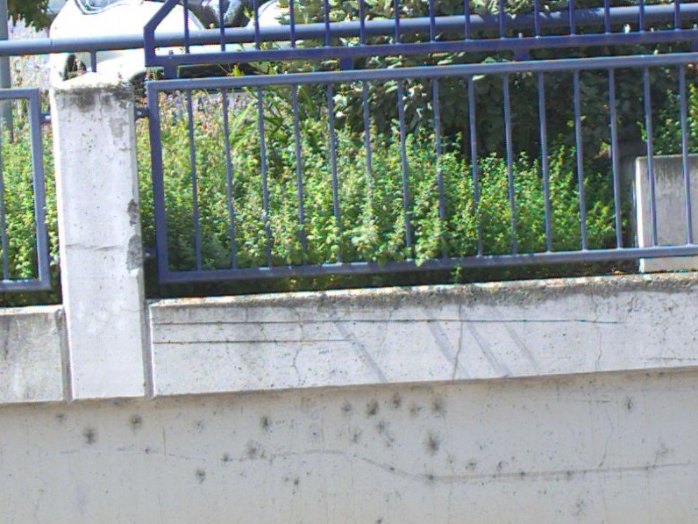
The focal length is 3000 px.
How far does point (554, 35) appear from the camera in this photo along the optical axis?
11.5m

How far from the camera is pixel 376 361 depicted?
1109cm

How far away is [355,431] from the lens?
11212mm

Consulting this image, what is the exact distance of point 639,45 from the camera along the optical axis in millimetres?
11211

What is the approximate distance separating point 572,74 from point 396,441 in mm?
1500

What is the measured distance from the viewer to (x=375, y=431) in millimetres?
11213

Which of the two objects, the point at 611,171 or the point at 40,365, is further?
the point at 611,171

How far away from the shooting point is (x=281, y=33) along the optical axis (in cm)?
1308

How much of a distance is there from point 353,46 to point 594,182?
1163 millimetres

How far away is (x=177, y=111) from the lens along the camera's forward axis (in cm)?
1259

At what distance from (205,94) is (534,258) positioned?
1.38 m

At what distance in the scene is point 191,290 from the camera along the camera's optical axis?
11.2 metres

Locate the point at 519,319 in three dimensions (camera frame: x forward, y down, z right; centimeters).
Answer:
(1107, 21, 62)

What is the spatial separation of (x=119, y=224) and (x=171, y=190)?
48 centimetres

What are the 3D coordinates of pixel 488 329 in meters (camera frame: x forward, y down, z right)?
(11.07, 0.25, 0.51)

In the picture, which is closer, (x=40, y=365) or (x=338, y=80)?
(x=40, y=365)

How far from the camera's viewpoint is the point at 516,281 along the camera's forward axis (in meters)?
11.3

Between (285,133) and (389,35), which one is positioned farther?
(285,133)

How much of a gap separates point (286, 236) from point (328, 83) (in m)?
1.36

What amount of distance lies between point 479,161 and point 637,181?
0.95 meters

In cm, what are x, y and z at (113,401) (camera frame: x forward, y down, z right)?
(1105, 51, -87)
